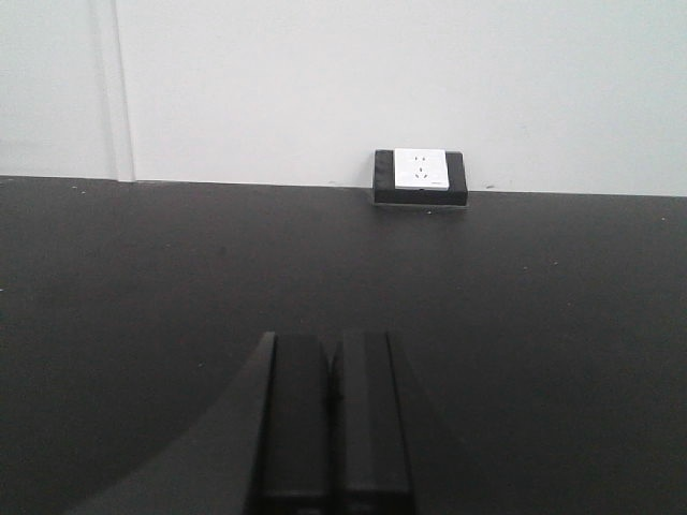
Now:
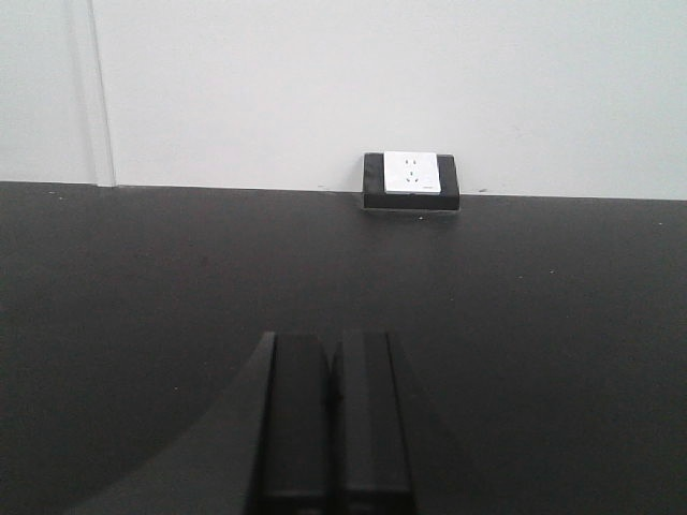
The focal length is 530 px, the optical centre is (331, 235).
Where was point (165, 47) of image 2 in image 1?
[183, 48]
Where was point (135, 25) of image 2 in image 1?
[155, 26]
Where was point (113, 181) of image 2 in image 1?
[133, 177]
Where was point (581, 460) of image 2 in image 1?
[575, 436]
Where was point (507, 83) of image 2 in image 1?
[514, 81]
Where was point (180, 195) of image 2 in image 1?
[197, 190]
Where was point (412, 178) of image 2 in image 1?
[421, 174]
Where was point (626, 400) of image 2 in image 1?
[620, 383]
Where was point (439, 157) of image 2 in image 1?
[448, 153]
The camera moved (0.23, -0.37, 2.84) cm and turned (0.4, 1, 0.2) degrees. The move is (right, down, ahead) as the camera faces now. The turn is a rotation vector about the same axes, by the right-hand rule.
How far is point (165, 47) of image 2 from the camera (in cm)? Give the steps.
In image 1: (183, 48)
Lens distortion: small
Corrected for the turn = (183, 48) rotated by (-0.4, -1, -0.2) degrees = (173, 52)
Disparity in x = 173 - 165 = 8 px, too small to triangulate
Depth by eye ≈ 80.7 cm
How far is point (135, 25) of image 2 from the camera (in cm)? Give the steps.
In image 1: (155, 26)
Lens distortion: small
Corrected for the turn = (155, 26) rotated by (-0.4, -1, -0.2) degrees = (144, 30)
Disparity in x = 144 - 135 = 9 px, too small to triangulate
Depth by eye ≈ 79.5 cm
